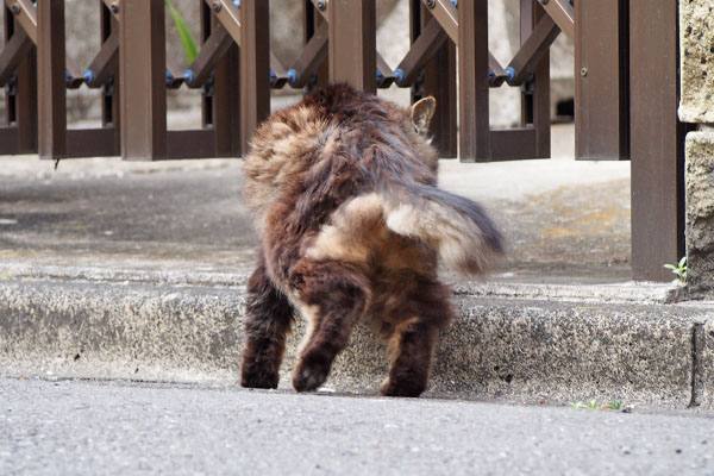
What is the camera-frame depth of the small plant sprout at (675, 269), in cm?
744.9
